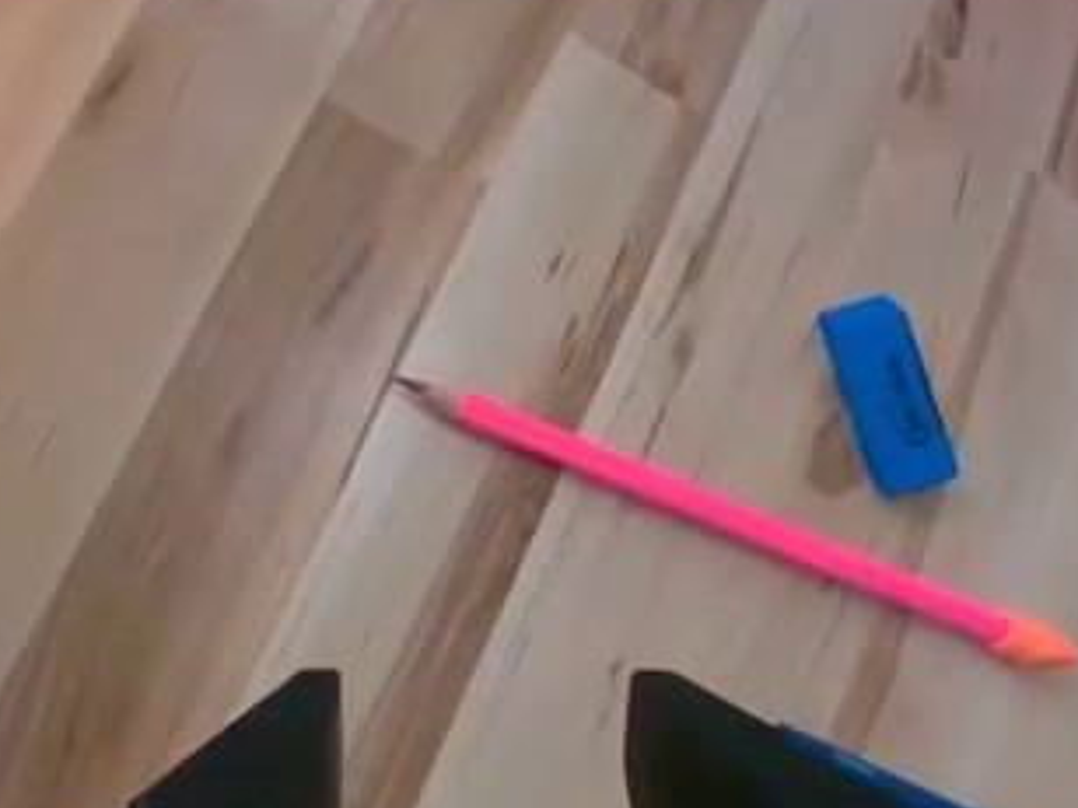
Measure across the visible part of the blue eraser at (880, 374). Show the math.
True span: about 5.1 cm
Edge pixels: (855, 301), (920, 489)
Span in pixels = sqrt((920 - 855)^2 + (489 - 301)^2) = 199 px
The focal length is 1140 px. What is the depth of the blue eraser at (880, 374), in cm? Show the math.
Depth = focal length * true span / span in pixels = 1140 * 5.1 / 199 = 29.2 cm
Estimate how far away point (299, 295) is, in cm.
25.4
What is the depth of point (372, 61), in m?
0.266
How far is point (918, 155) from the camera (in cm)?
30.5
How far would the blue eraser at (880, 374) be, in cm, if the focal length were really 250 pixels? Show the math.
Depth = focal length * true span / span in pixels = 250 * 5.1 / 199 = 6.4 cm
